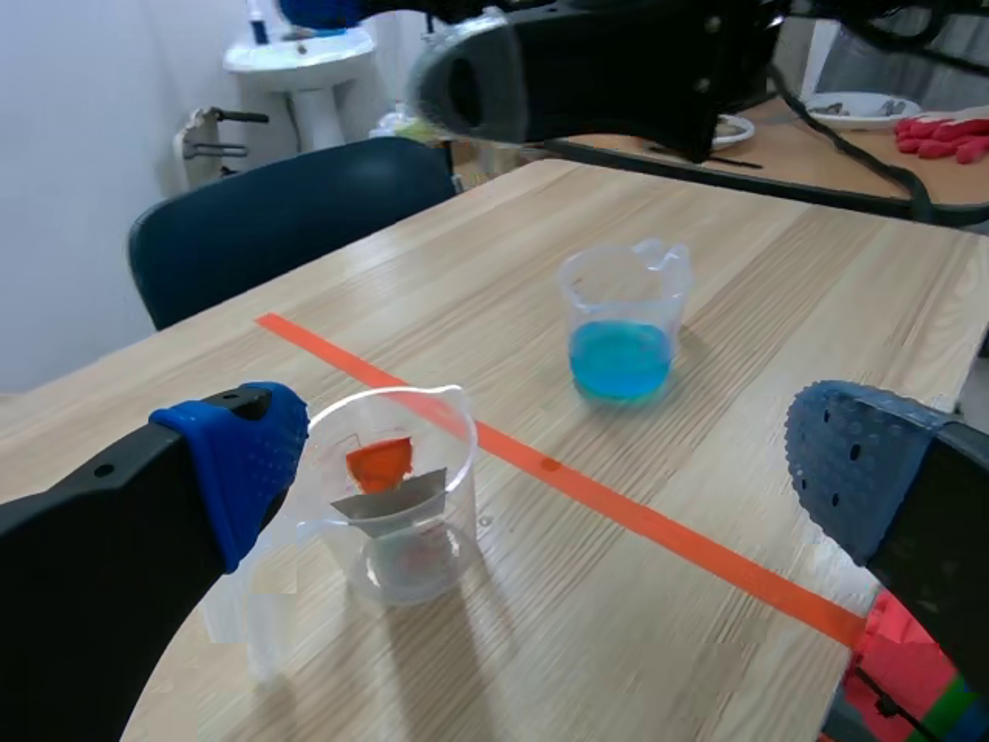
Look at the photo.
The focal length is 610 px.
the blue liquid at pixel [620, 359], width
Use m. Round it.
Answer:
Approx. 0.07 meters.
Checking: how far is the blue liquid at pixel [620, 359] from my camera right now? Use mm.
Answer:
Approx. 423 millimeters.
